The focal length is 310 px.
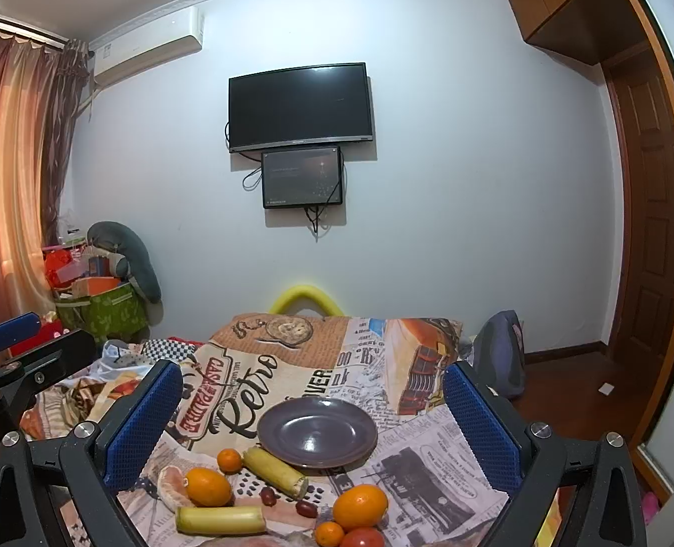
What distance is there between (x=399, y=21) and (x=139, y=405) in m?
1.943

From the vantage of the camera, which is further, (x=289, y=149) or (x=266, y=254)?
(x=266, y=254)

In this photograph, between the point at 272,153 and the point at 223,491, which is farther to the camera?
the point at 272,153

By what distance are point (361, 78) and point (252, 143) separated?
64.2 centimetres

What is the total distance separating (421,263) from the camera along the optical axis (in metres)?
1.546

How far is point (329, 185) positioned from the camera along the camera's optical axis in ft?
4.666

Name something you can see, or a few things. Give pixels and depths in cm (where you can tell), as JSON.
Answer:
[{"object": "tomato", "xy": [360, 546]}, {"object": "newspaper-print cloth", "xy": [446, 471], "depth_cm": 35.9}, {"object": "small mandarin", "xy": [228, 460], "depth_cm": 36.0}, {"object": "peeled citrus", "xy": [173, 485], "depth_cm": 29.3}, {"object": "empty grey plate", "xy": [316, 432], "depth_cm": 46.2}]

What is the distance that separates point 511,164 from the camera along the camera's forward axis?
1.416 metres

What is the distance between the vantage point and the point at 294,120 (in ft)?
4.488

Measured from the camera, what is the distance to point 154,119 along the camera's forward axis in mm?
1455

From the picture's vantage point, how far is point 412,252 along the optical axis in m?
1.540

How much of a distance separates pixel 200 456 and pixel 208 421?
0.311 feet

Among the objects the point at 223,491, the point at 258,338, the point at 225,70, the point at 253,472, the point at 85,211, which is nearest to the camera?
the point at 223,491

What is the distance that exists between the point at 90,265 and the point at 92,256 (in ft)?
0.240

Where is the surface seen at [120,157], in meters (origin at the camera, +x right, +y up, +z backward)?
(-1.356, 0.750, -1.503)

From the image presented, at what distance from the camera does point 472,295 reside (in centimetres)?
156.6

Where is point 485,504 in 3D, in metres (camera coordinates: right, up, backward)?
(0.200, -0.296, -0.282)

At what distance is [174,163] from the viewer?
1502 mm
